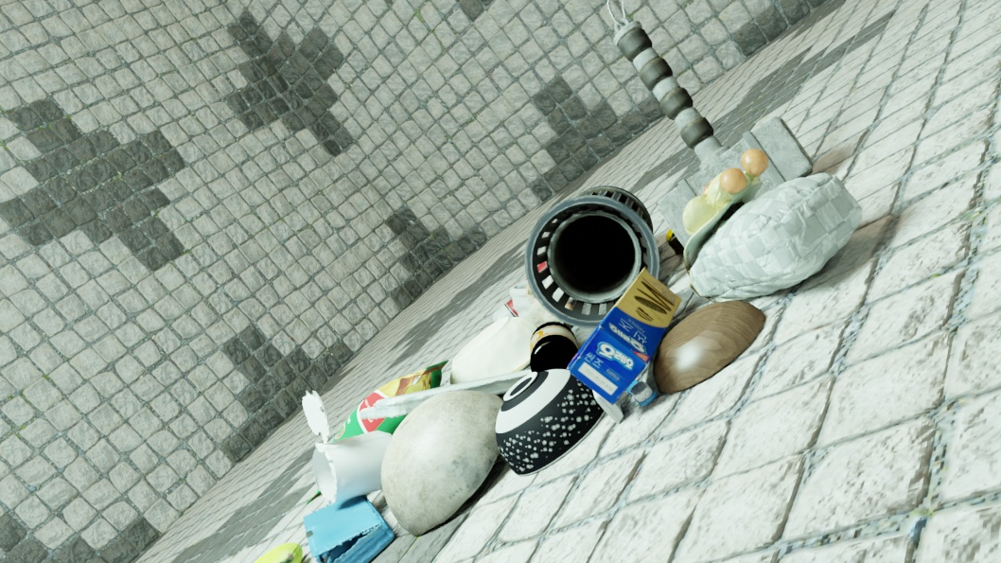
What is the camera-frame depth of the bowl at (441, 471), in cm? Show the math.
Opposite edges: (494, 394), (400, 526)
Physical size parallel to the image plane ≈ 17.7 cm
Size in the image = √((494 − 400)² + (526 − 394)²) = 162 px
Focal length ≈ 870 px
Depth = focal length × physical size ÷ size in the image = 870 × 17.7 ÷ 162 = 95.1 cm
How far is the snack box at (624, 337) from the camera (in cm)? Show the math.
Opposite edges: (668, 288), (590, 389)
Physical size parallel to the image plane ≈ 12.4 cm
Size in the image = √((668 − 590)² + (389 − 288)²) = 128 px
Depth = focal length × physical size ÷ size in the image = 870 × 12.4 ÷ 128 = 84.3 cm
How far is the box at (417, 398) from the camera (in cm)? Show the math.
Opposite edges: (362, 410), (528, 373)
Physical size parallel to the image plane ≈ 21.7 cm
Size in the image = √((528 − 362)² + (410 − 373)²) = 170 px
Depth = focal length × physical size ÷ size in the image = 870 × 21.7 ÷ 170 = 111.1 cm
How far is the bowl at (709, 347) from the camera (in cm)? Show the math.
Opposite edges: (655, 381), (759, 309)
Physical size parallel to the image plane ≈ 11.5 cm
Size in the image = √((759 − 655)² + (381 − 309)²) = 126 px
Depth = focal length × physical size ÷ size in the image = 870 × 11.5 ÷ 126 = 79.4 cm
